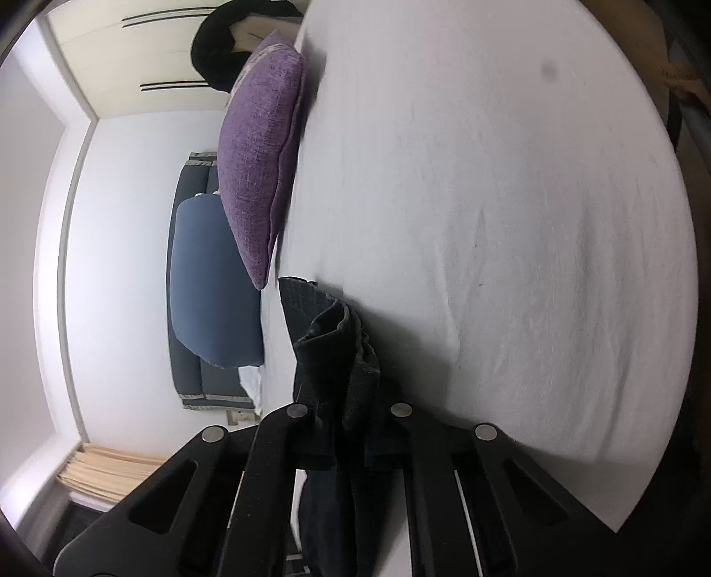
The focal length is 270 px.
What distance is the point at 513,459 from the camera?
0.056m

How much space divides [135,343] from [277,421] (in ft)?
8.904

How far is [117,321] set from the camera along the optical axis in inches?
72.21

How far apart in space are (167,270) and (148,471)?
79.92 inches

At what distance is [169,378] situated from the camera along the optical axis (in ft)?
6.864

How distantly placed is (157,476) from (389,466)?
0.067 m

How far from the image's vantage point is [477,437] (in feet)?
0.222

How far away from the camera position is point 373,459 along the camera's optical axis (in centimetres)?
6.9

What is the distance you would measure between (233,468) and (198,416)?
2.847 meters

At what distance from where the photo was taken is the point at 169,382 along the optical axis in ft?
6.856

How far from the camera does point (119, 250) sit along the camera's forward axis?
1800 mm

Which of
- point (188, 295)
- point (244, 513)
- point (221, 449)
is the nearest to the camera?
point (244, 513)

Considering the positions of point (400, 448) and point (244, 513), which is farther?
point (400, 448)

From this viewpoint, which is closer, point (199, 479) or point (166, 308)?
point (199, 479)

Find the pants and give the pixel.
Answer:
(329, 337)

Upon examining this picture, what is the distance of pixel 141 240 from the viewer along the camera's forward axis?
1.893 meters

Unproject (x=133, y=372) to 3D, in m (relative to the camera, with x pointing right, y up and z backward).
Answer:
(-2.043, -0.720, -1.922)

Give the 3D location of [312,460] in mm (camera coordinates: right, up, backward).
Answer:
(-11, -47, -68)
